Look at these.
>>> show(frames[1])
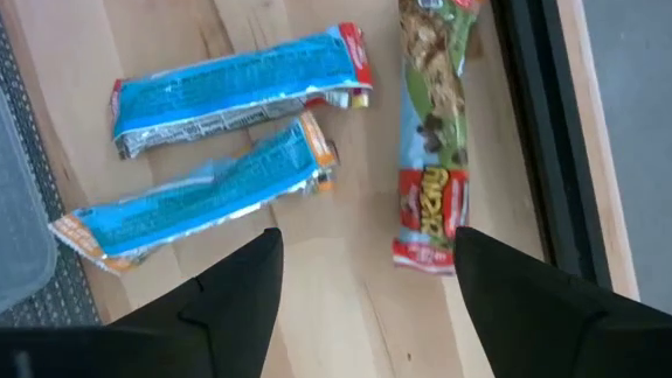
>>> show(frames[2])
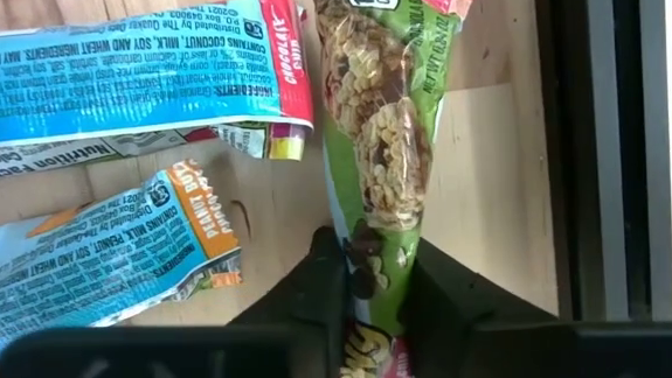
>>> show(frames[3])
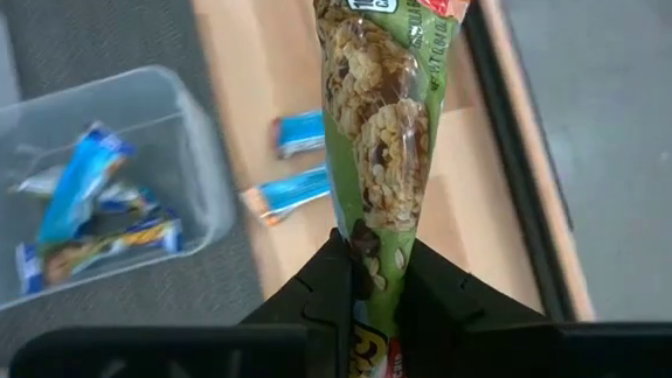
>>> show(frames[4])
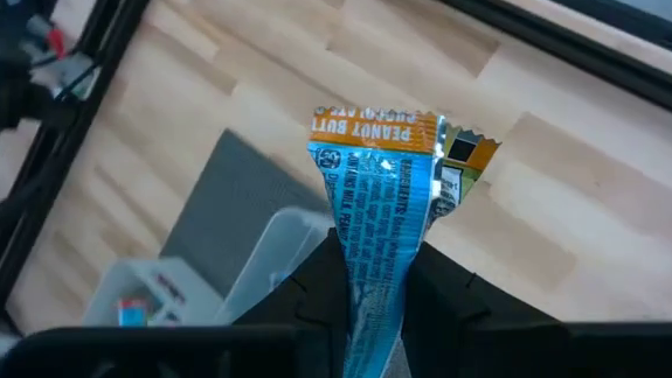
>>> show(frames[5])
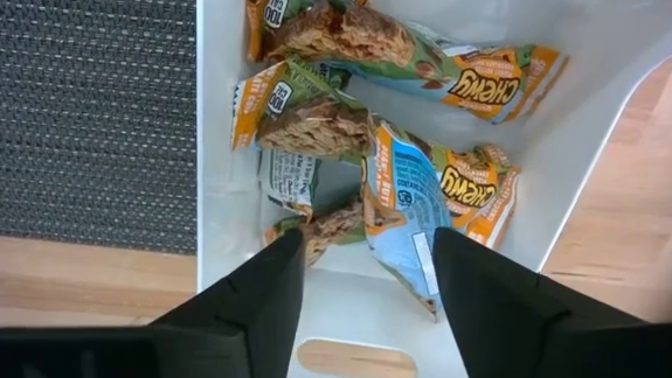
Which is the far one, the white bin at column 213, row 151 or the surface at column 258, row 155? The surface at column 258, row 155.
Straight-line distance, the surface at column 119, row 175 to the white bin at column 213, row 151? 121 millimetres.
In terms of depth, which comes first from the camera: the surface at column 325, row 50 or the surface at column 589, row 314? The surface at column 589, row 314.
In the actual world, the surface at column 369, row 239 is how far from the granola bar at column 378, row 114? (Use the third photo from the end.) 27 millimetres.
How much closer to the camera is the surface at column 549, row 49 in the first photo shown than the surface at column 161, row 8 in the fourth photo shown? 358 millimetres.
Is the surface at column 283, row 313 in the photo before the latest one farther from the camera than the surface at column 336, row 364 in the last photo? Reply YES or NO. NO.
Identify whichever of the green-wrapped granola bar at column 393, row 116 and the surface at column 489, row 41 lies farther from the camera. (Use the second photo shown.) The surface at column 489, row 41.
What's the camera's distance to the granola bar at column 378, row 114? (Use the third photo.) 82 millimetres.
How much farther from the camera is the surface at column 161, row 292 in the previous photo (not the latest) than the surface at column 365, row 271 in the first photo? 215 millimetres.
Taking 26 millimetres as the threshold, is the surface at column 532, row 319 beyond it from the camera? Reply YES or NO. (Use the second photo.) YES.
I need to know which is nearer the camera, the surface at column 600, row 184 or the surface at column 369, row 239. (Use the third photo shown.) The surface at column 369, row 239.
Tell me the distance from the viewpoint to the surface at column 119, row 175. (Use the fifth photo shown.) 212 millimetres.
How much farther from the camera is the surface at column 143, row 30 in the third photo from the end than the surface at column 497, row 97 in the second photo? 253 millimetres.
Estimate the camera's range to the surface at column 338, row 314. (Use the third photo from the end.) 62 millimetres.
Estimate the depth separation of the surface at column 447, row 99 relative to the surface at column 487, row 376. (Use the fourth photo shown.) 321 millimetres.
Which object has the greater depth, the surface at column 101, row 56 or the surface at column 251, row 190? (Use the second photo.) The surface at column 251, row 190.
